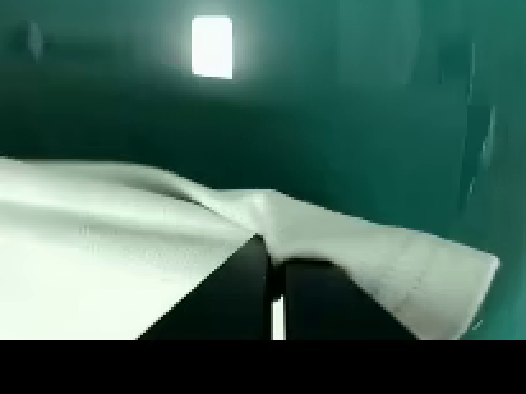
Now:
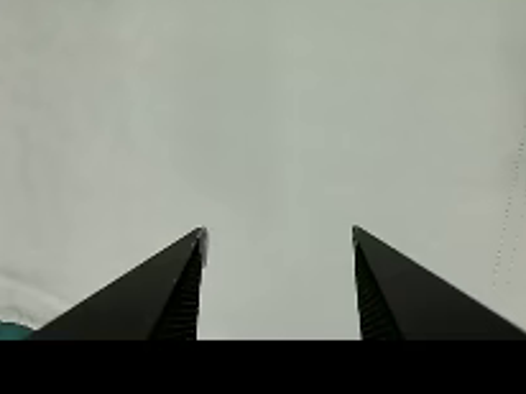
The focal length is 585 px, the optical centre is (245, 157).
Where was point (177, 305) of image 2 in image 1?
on the gripper
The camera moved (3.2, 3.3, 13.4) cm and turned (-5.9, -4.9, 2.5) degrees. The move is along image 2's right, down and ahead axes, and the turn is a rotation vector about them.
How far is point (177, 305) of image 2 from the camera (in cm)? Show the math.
Same point in image 1: it moves with the camera, so can't triangulate
Estimated depth ≈ 13.5 cm
